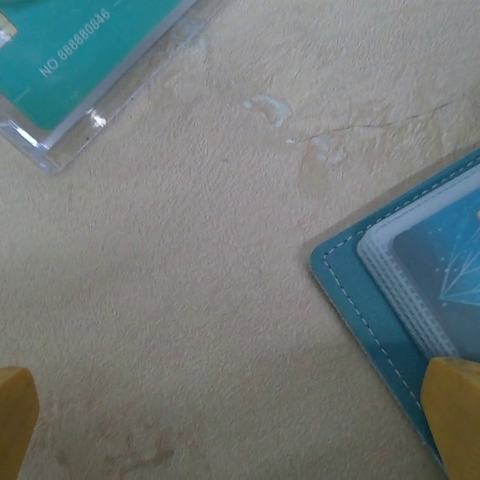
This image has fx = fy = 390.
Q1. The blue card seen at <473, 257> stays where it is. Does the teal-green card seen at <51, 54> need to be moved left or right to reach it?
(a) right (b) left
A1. a

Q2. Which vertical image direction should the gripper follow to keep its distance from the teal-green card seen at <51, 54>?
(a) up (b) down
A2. b

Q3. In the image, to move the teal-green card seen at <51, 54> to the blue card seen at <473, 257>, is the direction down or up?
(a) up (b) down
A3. b

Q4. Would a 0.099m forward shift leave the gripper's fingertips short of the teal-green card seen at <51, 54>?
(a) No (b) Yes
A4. a

